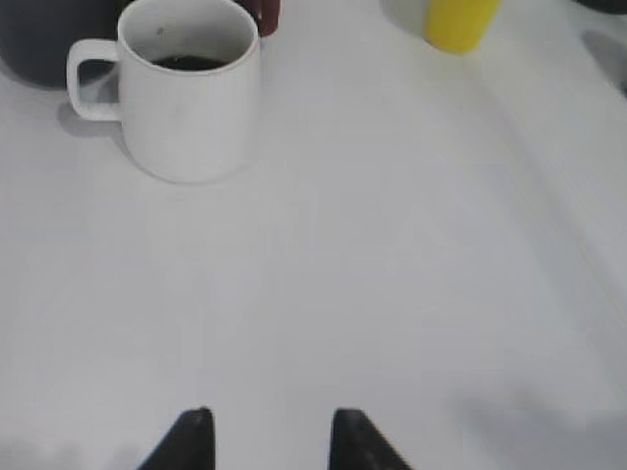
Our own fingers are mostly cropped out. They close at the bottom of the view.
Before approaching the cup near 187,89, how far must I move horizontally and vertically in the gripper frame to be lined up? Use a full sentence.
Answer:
The alignment correction needed for the cup near 187,89 in gripper coordinates is 4.3 centimeters left and 4.9 centimeters up.
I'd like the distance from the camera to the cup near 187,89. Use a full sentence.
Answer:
The cup near 187,89 lies at roughly 35.4 centimeters from the camera.
